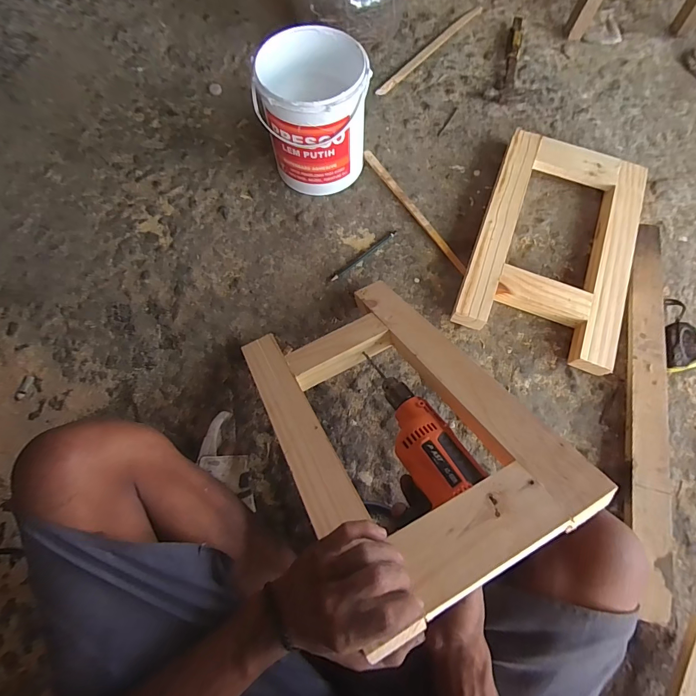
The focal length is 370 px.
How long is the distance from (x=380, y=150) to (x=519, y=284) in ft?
1.32

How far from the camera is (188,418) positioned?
0.59m

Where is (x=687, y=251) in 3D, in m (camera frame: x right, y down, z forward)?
(0.643, -0.184, 0.710)

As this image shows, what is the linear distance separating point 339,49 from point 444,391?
0.62 meters

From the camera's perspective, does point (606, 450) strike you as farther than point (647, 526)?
Yes

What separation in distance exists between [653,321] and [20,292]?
1103mm

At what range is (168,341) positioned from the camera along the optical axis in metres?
0.64

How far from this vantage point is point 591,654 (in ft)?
1.12

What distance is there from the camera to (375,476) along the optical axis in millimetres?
573

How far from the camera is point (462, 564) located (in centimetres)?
32.0

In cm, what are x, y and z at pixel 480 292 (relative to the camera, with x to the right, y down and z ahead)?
(22.1, -9.3, 62.5)

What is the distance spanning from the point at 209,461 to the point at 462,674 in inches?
13.55

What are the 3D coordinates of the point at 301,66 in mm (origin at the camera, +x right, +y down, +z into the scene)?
(-79, -477, 634)

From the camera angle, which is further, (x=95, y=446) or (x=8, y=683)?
(x=8, y=683)

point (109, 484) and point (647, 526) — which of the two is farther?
point (647, 526)

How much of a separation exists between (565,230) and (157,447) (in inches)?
30.36

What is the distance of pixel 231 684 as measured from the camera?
319 mm

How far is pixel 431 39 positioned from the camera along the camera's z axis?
35.24 inches

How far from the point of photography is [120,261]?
2.247 feet

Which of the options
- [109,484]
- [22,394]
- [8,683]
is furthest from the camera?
[22,394]

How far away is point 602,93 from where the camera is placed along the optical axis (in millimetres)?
846

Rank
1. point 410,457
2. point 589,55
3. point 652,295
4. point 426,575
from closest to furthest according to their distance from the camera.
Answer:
point 426,575
point 410,457
point 652,295
point 589,55

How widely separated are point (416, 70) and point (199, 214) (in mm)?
602
